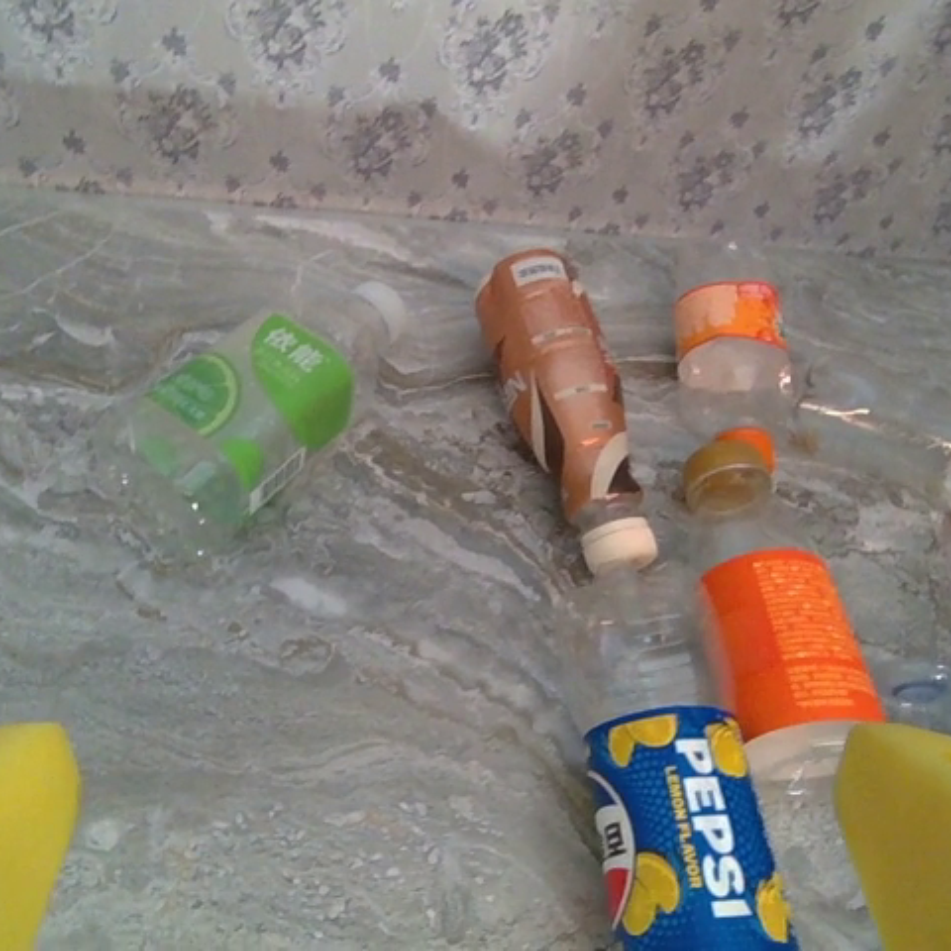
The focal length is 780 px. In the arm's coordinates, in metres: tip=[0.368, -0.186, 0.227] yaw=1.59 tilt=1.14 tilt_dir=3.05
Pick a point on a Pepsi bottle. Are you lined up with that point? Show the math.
Pepsi bottle: at (686, 833)
Spot straight below the gripper: below the picture
Offset right in the picture ≈ 0.112 m
Offset up in the picture ≈ 0.035 m
Picture right, in the arm's axes = (cos(yaw), sin(yaw)) = (cos(1.59), sin(1.59)) = (-0.019, 1.000)
Picture up, in the arm's axes = (-sin(yaw), cos(yaw)) = (-1.000, -0.019)
Move = offset right · picture right + offset up · picture up = 0.112 · (-0.019, 1.000) + 0.035 · (-1.000, -0.019) = (-0.037, 0.111) m
New position = tip + move = (0.368, -0.186) + (-0.037, 0.111) = (0.331, -0.075) m
Distance to move = √((-0.037)² + 0.111²) = 0.117 m
Lined up (within 0.02 m)? 0.117 ≥ 0.02, so no
